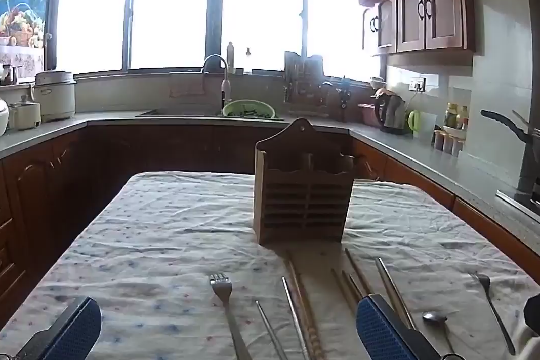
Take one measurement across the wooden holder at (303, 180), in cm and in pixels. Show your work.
Physical size ≈ 19.2 cm
Edges: (302, 239), (305, 119)
Apparent size = √((305 - 302)² + (239 - 119)²) = 120 px
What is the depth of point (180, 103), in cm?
204.3
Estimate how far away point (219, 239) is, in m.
0.480
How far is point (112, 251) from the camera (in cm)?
43.0
